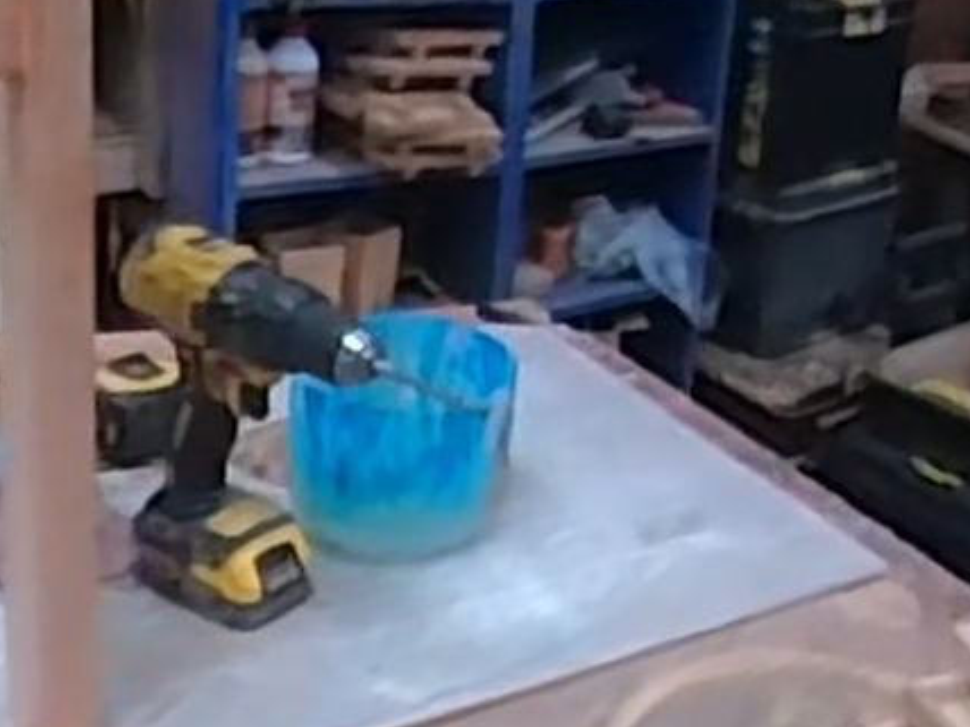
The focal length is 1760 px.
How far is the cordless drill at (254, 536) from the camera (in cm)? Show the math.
Edge pixels: (188, 223), (482, 417)
Actual size ≈ 21.1 cm
Size in the image = √((482 - 188)² + (417 - 223)²) = 352 px
Distance = focal length × actual size / size in the image = 1760 × 21.1 / 352 = 105.5 cm
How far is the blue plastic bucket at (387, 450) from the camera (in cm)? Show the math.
Edge pixels: (401, 311), (401, 562)
Actual size ≈ 17.5 cm
Size in the image = 562 - 311 = 251 px
Distance = focal length × actual size / size in the image = 1760 × 17.5 / 251 = 122.7 cm
